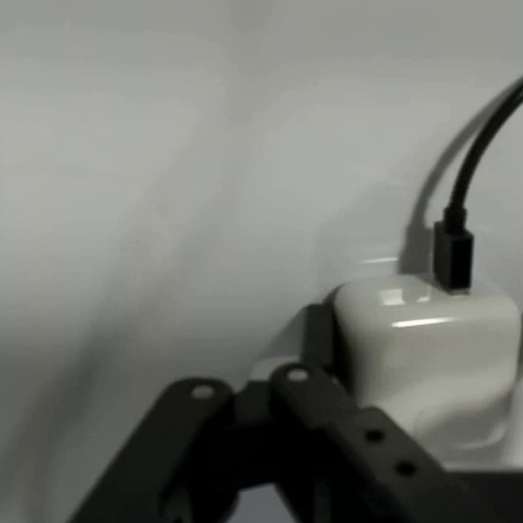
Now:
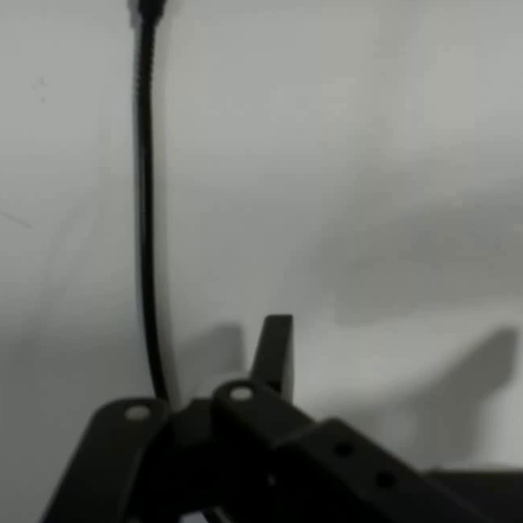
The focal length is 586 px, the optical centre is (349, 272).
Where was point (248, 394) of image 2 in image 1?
on the gripper
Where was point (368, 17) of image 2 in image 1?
out of view
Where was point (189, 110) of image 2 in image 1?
out of view
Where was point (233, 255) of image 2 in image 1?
out of view
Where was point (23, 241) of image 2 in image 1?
out of view
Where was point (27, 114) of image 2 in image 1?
out of view
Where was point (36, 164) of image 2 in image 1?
out of view
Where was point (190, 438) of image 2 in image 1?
on the gripper
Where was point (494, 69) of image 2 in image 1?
out of view
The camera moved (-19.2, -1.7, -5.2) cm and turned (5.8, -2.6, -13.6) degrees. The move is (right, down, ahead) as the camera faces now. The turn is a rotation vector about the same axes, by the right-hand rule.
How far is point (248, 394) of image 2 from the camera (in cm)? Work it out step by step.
Match in image 1: it moves with the camera, so can't triangulate
Estimated depth ≈ 11.5 cm
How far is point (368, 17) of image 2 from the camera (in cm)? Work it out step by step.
Match in image 1: out of view, so can't triangulate
Estimated depth ≈ 16.0 cm
